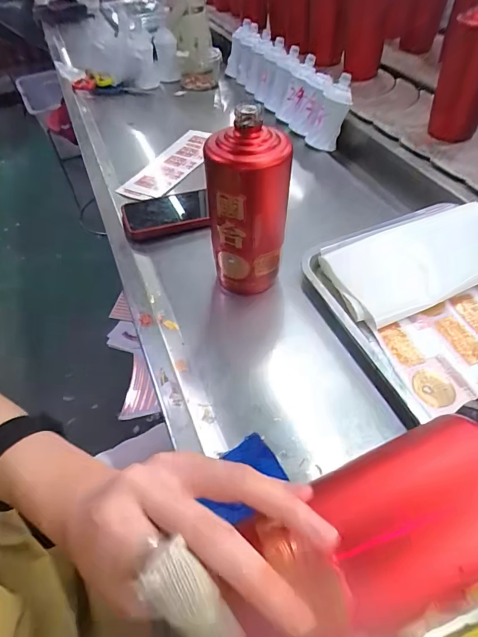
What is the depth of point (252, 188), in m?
0.377
